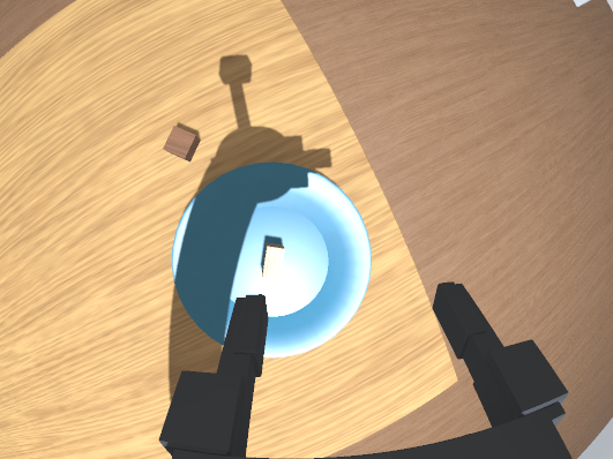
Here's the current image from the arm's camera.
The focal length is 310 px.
The lateral offset of the cube at 181,143 from the gripper fingertips is 16.3 cm to the left.
Distance from the fingertips to the block at 273,261: 22.4 cm.
In the wrist camera image, the vertical offset of the cube at 181,143 from the gripper's pointing line is 3.2 cm up.
To line up with point 283,200, the gripper must shift left.
Judging by eye, point 283,200 is 37.9 cm from the camera.
The in-plane displacement between the gripper axis and point 312,454 amounts to 1.0 cm to the left and 43.5 cm down.
In the left-right direction, the plate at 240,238 is displaced from the claw by 9.9 cm to the left.
